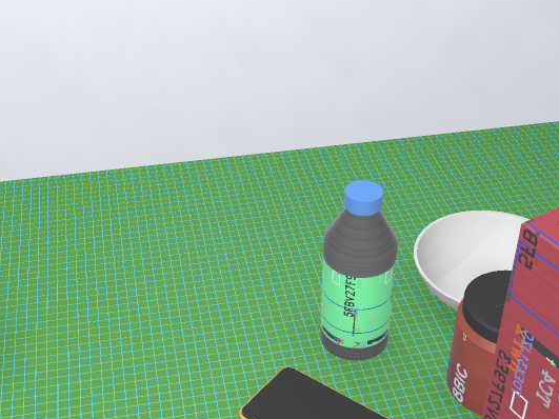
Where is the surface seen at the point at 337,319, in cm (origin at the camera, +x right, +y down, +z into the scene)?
(4.8, 9.2, 72.8)

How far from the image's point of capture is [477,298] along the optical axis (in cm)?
66.9

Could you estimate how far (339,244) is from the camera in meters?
0.690

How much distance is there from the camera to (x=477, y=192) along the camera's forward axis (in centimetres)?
95.5

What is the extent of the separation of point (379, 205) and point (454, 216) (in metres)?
0.197

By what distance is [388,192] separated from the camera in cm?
95.5

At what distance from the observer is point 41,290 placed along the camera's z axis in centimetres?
82.6

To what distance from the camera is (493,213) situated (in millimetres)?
856

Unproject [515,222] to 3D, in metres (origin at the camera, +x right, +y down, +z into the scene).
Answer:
(0.231, 0.013, 0.852)

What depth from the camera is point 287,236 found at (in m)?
0.892

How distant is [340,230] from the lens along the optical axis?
69.1 cm

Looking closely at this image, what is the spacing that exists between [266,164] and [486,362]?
419mm

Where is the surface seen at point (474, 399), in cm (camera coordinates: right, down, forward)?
(15.4, 15.0, 68.4)

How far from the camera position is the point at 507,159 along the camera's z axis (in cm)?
100.8
